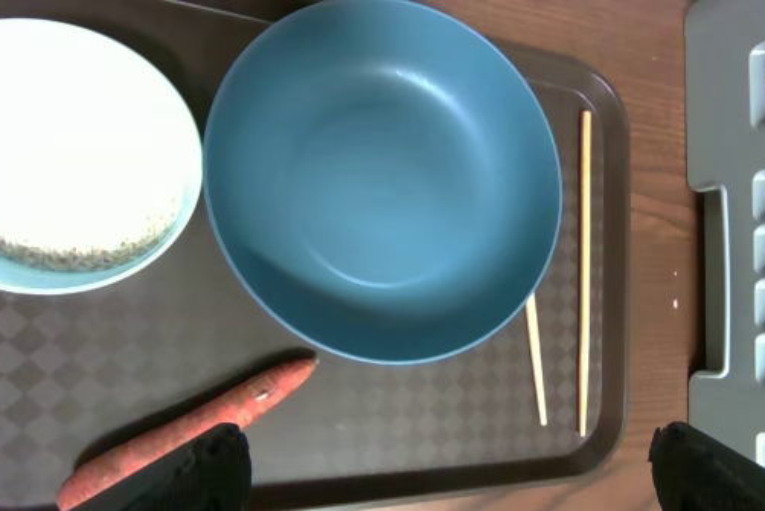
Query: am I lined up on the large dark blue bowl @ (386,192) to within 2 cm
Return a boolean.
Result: false
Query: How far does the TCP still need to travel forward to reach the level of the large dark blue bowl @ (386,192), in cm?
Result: 23.3 cm
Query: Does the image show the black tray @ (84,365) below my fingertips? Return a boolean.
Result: false
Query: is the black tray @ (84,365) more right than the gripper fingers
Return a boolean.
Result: false
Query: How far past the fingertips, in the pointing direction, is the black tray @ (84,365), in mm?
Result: 134 mm
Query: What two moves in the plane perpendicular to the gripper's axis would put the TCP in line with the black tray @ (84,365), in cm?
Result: left 18.6 cm, then down 7.9 cm
